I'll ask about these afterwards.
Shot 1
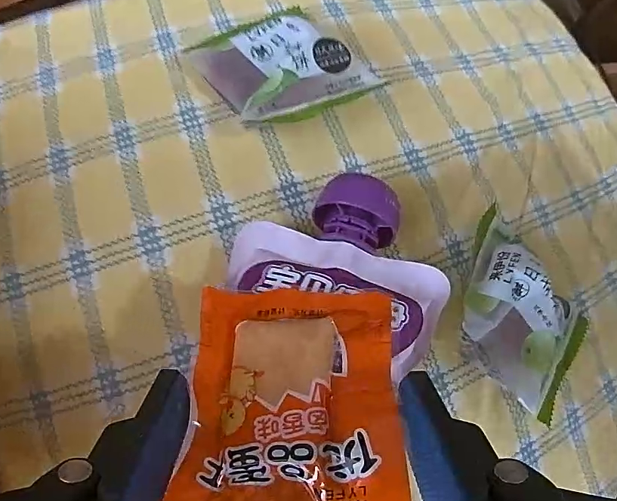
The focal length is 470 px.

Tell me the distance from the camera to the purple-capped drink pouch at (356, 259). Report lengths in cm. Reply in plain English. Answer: In camera coordinates, the purple-capped drink pouch at (356, 259) has a depth of 15.9 cm.
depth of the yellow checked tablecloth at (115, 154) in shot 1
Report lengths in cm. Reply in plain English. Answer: The camera sees the yellow checked tablecloth at (115, 154) in shot 1 at a depth of 17.6 cm.
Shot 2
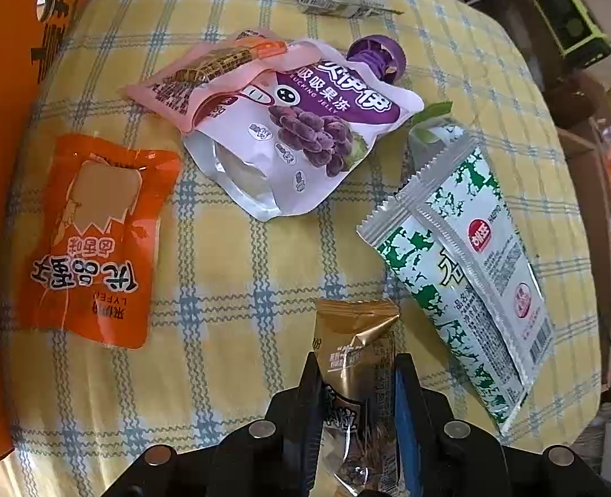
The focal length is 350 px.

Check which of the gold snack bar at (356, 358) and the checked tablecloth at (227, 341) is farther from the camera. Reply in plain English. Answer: Between the gold snack bar at (356, 358) and the checked tablecloth at (227, 341), the more distant from the lens is the checked tablecloth.
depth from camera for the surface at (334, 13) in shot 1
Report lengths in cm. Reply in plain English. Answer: The camera is separated from the surface at (334, 13) in shot 1 by 21.8 cm.
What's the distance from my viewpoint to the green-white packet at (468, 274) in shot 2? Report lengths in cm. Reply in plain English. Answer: The distance between the lens and the green-white packet at (468, 274) in shot 2 is 12.6 cm.
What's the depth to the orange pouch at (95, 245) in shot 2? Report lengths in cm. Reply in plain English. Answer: Along the camera's viewing axis, the orange pouch at (95, 245) in shot 2 is 10.9 cm out.
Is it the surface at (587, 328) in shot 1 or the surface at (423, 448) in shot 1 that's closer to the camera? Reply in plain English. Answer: The surface at (587, 328) in shot 1 and the surface at (423, 448) in shot 1 differ in depth, and the closer of them is the surface at (423, 448) in shot 1.
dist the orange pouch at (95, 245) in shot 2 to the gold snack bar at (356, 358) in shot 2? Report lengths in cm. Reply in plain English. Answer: In the real scene, the orange pouch at (95, 245) in shot 2 and the gold snack bar at (356, 358) in shot 2 are separated by 9.8 cm, point to point.
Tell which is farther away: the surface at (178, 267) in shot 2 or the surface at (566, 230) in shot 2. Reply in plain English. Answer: Between the surface at (178, 267) in shot 2 and the surface at (566, 230) in shot 2, the one lying at greater depth is the surface at (566, 230) in shot 2.
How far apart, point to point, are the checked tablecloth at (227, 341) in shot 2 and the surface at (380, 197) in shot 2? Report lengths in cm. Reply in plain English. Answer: As the crow flies, the checked tablecloth at (227, 341) in shot 2 to the surface at (380, 197) in shot 2 is 9.5 cm.
